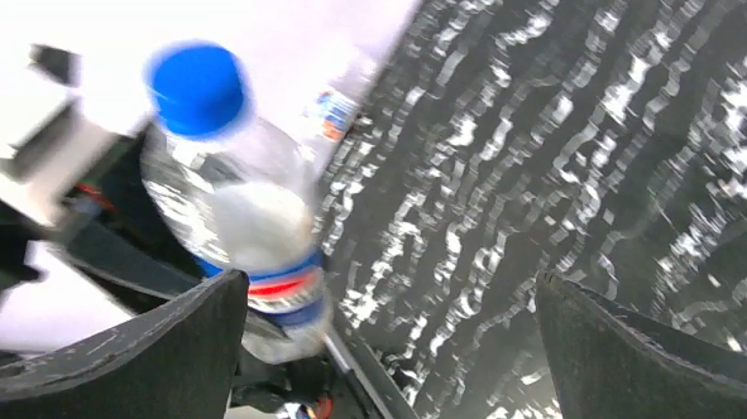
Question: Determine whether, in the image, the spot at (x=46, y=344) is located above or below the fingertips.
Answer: below

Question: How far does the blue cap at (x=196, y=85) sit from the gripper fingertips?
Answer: around 85 millimetres

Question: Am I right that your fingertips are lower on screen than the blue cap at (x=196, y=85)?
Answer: yes

